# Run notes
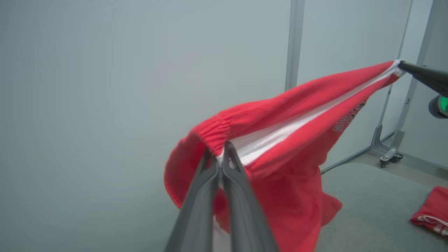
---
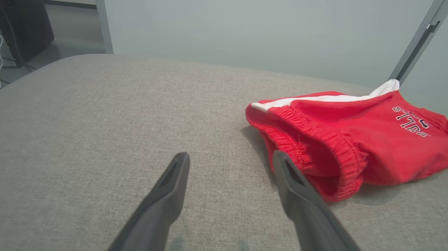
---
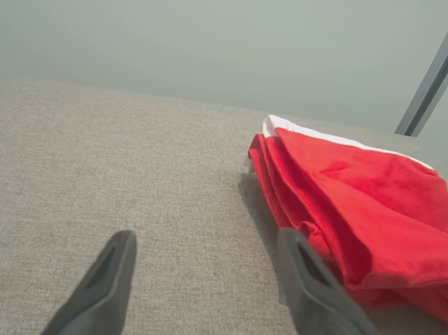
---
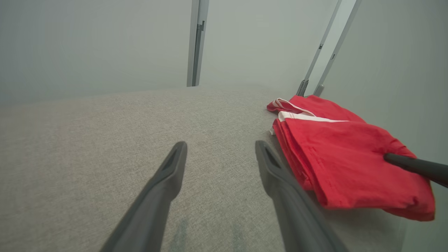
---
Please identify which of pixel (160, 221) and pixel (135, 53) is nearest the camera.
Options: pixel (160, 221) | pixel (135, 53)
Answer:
pixel (160, 221)
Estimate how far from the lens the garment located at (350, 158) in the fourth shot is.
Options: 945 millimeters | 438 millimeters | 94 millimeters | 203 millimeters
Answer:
203 millimeters
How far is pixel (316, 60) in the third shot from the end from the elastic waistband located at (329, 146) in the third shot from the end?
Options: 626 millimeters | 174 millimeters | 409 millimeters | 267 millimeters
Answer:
626 millimeters
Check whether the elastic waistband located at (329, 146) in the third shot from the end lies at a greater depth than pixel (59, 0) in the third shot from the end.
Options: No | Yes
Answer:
No
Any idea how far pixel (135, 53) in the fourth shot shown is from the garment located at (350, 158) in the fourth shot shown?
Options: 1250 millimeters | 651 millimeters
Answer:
651 millimeters
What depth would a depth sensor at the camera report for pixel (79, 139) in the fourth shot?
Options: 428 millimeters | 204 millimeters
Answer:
204 millimeters
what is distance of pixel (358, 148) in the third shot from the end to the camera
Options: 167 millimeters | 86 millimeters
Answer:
167 millimeters
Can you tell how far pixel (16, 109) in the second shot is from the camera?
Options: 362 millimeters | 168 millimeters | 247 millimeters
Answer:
247 millimeters
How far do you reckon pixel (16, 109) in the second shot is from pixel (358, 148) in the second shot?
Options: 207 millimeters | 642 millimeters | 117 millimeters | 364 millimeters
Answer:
364 millimeters
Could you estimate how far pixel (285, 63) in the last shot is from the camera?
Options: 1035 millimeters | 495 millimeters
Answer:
1035 millimeters
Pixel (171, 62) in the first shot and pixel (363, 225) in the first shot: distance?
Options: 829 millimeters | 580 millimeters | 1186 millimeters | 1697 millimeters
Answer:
580 millimeters
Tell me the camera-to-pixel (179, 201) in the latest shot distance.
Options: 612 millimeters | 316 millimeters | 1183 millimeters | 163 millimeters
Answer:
163 millimeters
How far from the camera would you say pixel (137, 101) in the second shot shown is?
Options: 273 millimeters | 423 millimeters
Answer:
273 millimeters
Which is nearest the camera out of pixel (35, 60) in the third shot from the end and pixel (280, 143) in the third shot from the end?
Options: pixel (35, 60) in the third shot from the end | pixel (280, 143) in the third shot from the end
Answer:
pixel (280, 143) in the third shot from the end
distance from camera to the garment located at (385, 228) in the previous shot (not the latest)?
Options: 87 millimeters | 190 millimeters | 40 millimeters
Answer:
190 millimeters
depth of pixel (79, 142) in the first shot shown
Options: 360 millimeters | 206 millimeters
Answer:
360 millimeters
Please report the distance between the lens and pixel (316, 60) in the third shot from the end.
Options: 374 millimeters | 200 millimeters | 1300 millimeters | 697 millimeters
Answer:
697 millimeters
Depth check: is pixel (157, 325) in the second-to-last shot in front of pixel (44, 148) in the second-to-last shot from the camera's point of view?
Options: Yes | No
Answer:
Yes
